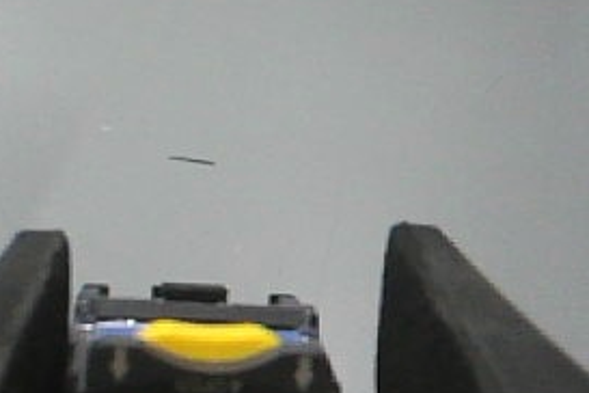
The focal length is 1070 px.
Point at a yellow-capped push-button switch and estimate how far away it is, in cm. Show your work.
Location: (206, 344)
Edges: (143, 339), (279, 344)
Size in the image = sqrt((279 - 143)^2 + (344 - 339)^2) = 136 px
Actual size ≈ 1.3 cm
Depth = focal length * actual size / size in the image = 1070 * 1.3 / 136 = 10.2 cm
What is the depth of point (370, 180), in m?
1.943
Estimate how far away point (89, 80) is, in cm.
222.6
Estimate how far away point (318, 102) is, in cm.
218.3
